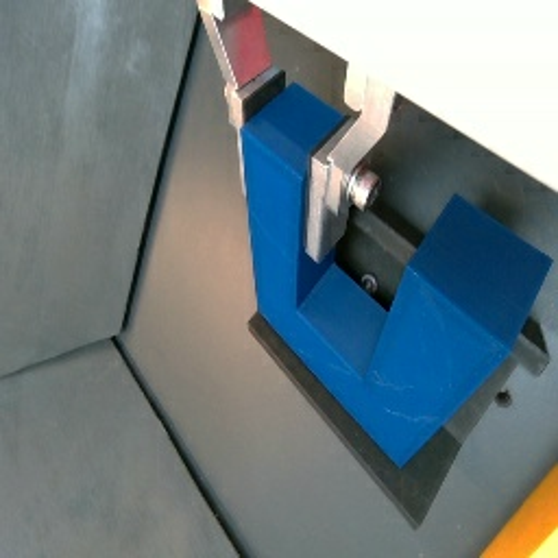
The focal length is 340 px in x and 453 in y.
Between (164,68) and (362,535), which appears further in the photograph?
(164,68)

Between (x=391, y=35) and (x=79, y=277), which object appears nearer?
(x=391, y=35)

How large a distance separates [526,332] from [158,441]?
0.293 metres

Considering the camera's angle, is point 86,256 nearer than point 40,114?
No

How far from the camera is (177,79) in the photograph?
26.9cm

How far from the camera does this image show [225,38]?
117 millimetres

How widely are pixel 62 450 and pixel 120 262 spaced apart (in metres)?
0.145

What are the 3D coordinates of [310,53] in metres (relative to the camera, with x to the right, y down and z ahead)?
(0.024, -0.106, 0.211)

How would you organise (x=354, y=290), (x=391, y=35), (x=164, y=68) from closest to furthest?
(x=391, y=35), (x=354, y=290), (x=164, y=68)

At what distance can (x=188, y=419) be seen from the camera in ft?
1.004

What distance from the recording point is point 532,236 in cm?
15.4

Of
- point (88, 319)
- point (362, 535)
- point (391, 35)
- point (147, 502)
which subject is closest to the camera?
point (391, 35)

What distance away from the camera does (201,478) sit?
30.1 cm

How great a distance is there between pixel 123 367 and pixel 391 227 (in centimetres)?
30.0

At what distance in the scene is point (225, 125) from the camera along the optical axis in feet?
0.839

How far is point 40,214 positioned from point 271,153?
0.893ft

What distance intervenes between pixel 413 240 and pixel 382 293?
4.6 cm

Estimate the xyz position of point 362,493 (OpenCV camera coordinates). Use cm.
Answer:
(5.7, 10.2, 21.3)

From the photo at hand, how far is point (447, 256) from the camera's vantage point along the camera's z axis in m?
0.099

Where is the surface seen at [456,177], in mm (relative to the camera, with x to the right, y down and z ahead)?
(93, -38, 171)

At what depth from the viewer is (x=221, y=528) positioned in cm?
28.1

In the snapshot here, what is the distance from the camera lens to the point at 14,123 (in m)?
0.272

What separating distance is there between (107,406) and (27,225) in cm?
14.6
